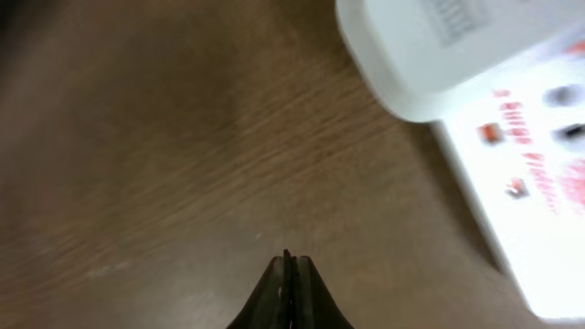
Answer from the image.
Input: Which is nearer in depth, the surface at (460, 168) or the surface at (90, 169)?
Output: The surface at (460, 168)
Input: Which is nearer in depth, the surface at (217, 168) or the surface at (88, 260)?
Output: The surface at (217, 168)
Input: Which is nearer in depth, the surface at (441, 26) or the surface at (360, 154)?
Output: The surface at (441, 26)
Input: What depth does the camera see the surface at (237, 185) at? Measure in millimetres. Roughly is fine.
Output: 168 millimetres
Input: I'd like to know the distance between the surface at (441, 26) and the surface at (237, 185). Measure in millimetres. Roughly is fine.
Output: 124 millimetres
